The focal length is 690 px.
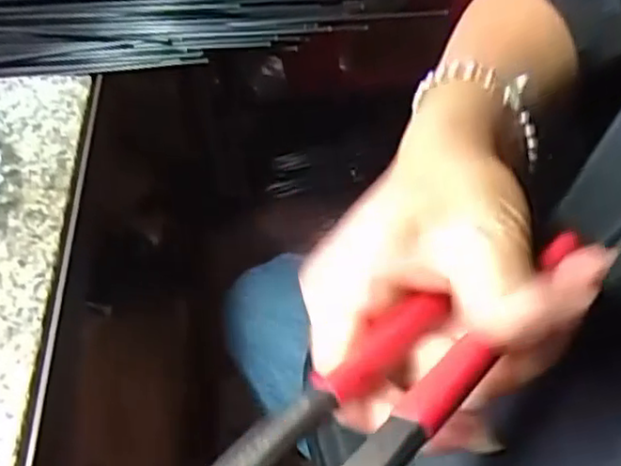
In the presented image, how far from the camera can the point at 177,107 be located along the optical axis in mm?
1198

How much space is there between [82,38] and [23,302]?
21.1 cm

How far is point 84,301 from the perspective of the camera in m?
1.108

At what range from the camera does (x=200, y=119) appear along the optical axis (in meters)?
1.242

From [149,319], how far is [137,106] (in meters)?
0.365

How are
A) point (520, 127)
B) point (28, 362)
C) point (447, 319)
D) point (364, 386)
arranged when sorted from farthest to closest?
point (28, 362), point (520, 127), point (447, 319), point (364, 386)

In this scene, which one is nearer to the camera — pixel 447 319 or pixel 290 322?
pixel 447 319

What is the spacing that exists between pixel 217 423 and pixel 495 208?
935 millimetres

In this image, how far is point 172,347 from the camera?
109.7cm

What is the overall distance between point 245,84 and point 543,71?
0.941m

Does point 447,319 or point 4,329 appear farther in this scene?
point 4,329

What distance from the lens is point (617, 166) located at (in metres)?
0.281

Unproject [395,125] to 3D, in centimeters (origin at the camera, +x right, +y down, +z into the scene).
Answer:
(16.6, -21.1, 140.1)

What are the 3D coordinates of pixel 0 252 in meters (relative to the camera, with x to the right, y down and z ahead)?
(-0.176, 0.011, 0.382)

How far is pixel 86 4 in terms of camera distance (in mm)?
500

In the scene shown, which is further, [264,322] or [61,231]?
[264,322]

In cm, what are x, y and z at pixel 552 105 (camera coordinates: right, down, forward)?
(10.6, -5.5, 31.4)

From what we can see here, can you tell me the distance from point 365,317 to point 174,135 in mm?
1097

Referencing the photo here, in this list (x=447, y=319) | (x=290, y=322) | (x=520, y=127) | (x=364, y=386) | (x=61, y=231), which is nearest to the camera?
(x=364, y=386)

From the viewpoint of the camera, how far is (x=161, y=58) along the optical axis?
1.542 feet

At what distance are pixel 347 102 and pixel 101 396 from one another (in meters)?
0.684

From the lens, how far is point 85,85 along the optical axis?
45.6 cm

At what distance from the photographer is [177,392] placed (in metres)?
1.074
